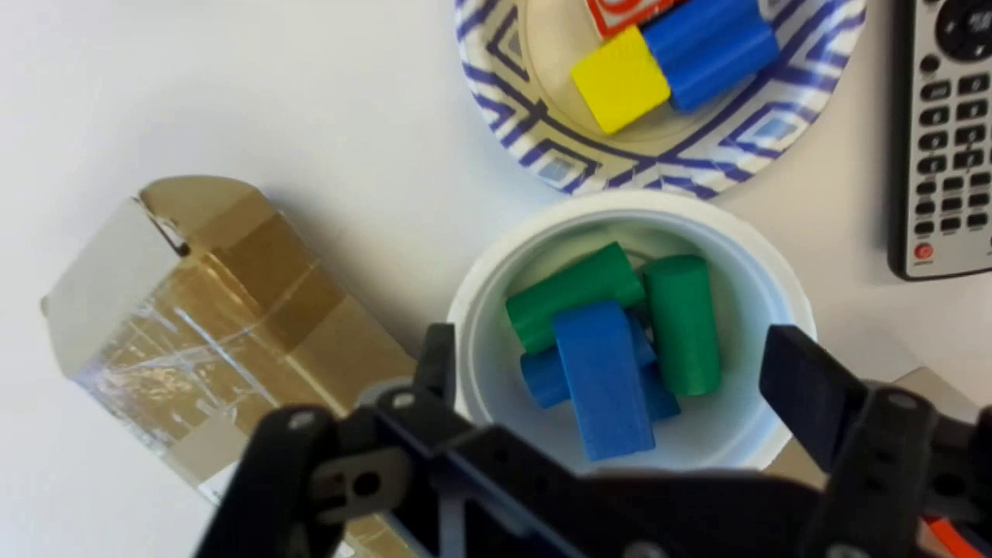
[request] Compute the depth of the blue block @ x=594, y=339 in camera coordinates. Give it in cm. Return JSON.
[reply] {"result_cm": 25.1}
[request] What distance is there between the patterned bowl @ x=694, y=153 and the yellow block @ x=618, y=76 (cm)? Return JSON.
[reply] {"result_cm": 5.2}
[request] The blue block @ x=594, y=339 — real length (cm)? Return JSON.
[reply] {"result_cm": 7.2}
[request] Ignore everything else; how wide is the blue block @ x=594, y=339 (cm)? Return JSON.
[reply] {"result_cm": 3.2}
[request] Let's figure out how wide the yellow block @ x=618, y=76 is. Give it in cm. Return JSON.
[reply] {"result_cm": 3.1}
[request] Judging from the image, how far is the white bowl @ x=728, y=432 from the blue block @ x=594, y=339 (cm)? Return JSON.
[reply] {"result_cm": 8.5}
[request] How far away does the white bowl @ x=728, y=432 sit from the point where this was shot (cm)? Return JSON.
[reply] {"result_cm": 27.2}
